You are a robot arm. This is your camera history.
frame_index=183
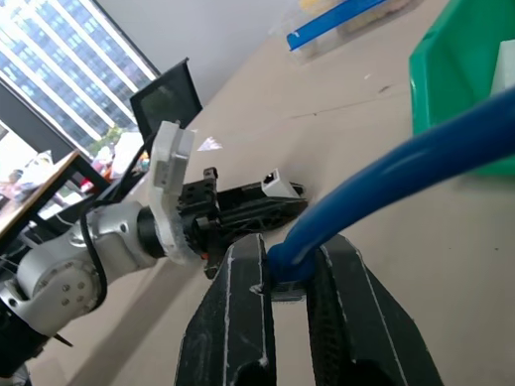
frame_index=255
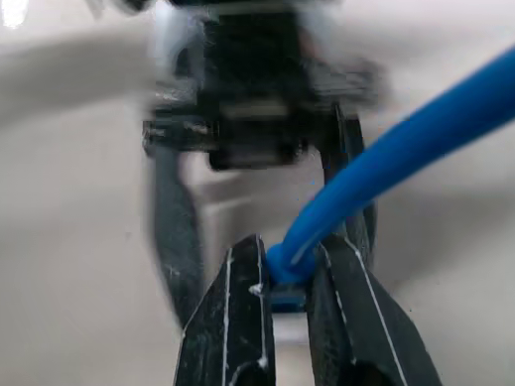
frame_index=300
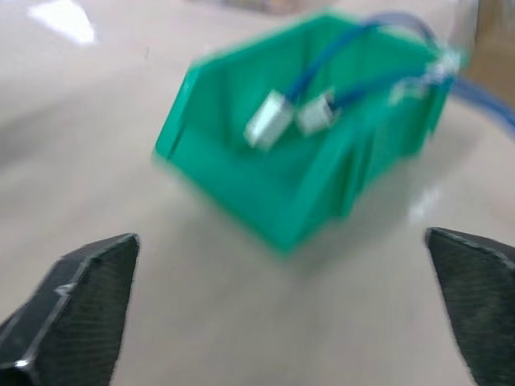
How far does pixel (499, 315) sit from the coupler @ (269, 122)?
Looks like 218 mm.
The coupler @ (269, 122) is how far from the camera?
I'd estimate 276 mm.
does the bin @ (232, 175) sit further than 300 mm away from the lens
Nope.
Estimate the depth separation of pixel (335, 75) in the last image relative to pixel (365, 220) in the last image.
It's 56 mm farther away.
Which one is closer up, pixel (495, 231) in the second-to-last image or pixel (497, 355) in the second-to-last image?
That's pixel (497, 355) in the second-to-last image.
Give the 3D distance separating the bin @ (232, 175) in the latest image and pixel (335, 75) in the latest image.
130 mm or so.
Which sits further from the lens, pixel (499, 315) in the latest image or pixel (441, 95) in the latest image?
Pixel (441, 95) in the latest image is further away.
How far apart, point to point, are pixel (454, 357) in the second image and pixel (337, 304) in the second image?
My estimate is 81 mm.
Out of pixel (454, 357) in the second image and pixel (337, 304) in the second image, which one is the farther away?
The more distant is pixel (454, 357) in the second image.
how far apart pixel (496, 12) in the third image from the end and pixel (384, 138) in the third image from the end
Roughly 103 mm in a straight line.
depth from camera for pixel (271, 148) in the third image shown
Depth: 290 mm.
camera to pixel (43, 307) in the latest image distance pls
The camera is 62 mm from pixel (43, 307) in the latest image.
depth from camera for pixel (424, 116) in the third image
It's roughly 263 mm from the lens.
